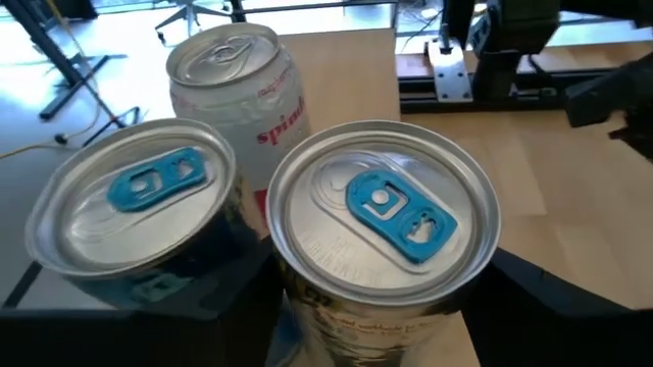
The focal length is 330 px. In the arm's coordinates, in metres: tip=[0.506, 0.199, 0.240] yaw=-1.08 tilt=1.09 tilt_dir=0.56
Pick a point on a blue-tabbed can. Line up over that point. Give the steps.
Blue-tabbed can: pixel (383, 240)
Spot straight below the gripper: (360, 244)
Offset right in the picture ≈ 0.006 m
Offset up in the picture ≈ -0.016 m
Picture right, in the arm's axes = (cos(yaw), sin(yaw)) = (cos(-1.08), sin(-1.08)) = (0.471, -0.882)
Picture up, in the arm's axes = (-sin(yaw), cos(yaw)) = (0.882, 0.471)
Move = offset right × picture right + offset up × picture up = 0.006 × (0.471, -0.882) + (-0.016) × (0.882, 0.471) = (-0.011, -0.013) m
Goal = tip + move = (0.506, 0.199) + (-0.011, -0.013) = (0.495, 0.186) m
Distance to move = √((-0.011)² + (-0.013)²) = 0.017 m
Lined up to begin with (within 0.02 m)? 0.017 < 0.02, so yes
